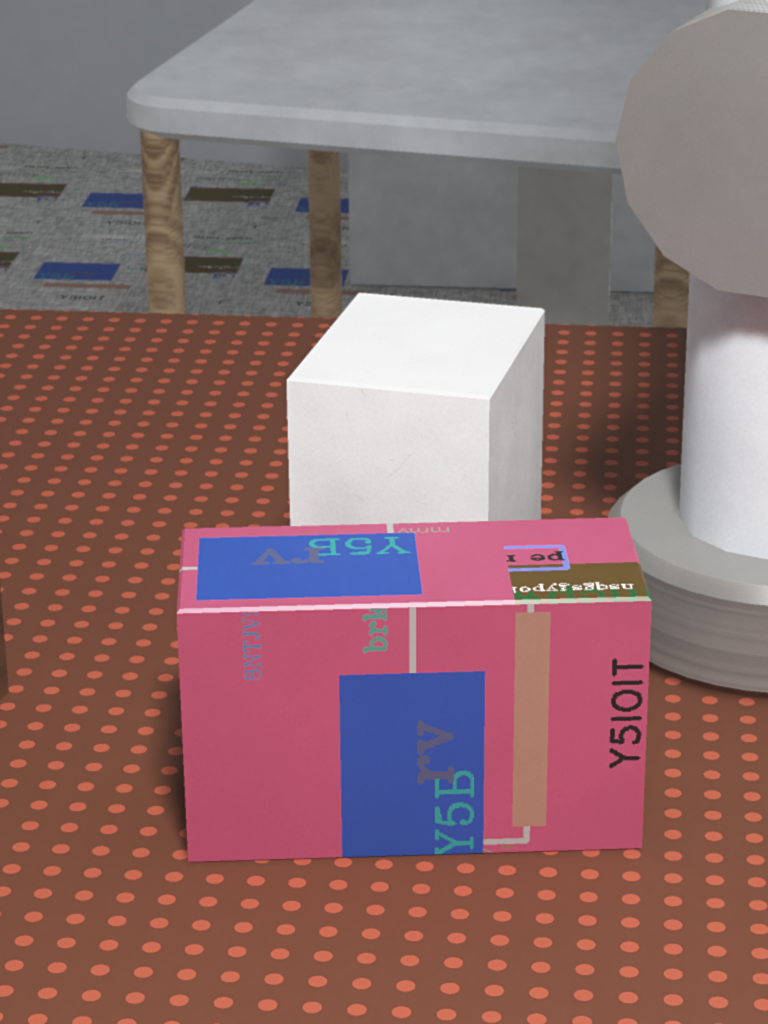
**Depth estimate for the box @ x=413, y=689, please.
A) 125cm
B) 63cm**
B

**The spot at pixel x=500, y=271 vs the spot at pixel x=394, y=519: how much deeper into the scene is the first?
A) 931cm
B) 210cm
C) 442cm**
B

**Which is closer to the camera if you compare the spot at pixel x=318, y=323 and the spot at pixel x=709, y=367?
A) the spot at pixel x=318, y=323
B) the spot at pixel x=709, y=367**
B

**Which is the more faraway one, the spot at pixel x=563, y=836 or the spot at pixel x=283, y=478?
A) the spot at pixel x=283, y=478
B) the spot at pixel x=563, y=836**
A

